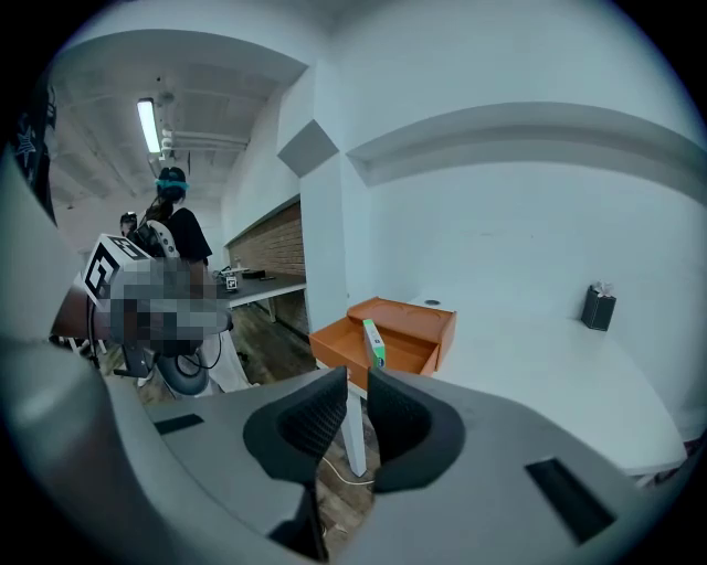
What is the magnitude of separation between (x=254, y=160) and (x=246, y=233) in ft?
4.44

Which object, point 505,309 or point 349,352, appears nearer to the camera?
point 349,352

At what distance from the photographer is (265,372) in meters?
1.35

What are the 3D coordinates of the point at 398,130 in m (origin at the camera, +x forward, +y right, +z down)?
(0.573, 0.192, -0.673)

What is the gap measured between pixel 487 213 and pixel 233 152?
433.3 centimetres

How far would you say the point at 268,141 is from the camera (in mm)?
1483

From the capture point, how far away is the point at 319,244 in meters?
1.00

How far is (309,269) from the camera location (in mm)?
1137

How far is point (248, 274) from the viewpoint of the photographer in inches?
67.83

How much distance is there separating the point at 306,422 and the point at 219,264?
253.14 inches

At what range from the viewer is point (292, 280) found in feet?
5.08

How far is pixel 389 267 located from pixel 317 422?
2.984 feet

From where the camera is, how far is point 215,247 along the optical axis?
14.752ft

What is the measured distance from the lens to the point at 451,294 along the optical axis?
0.73 meters

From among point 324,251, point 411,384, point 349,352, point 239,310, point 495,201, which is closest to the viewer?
point 411,384

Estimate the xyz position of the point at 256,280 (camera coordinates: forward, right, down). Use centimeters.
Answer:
(159.8, -102.5, -2.1)

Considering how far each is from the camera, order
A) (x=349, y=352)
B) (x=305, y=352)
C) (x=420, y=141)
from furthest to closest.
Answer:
(x=305, y=352) > (x=420, y=141) > (x=349, y=352)

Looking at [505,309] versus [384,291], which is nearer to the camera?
[505,309]

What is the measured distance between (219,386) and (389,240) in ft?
4.99

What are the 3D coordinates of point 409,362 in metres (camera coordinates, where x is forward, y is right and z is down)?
(0.338, 0.120, 0.176)

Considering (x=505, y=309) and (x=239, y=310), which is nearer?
(x=505, y=309)

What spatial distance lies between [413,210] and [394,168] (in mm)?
266

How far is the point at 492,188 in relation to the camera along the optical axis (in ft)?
1.70
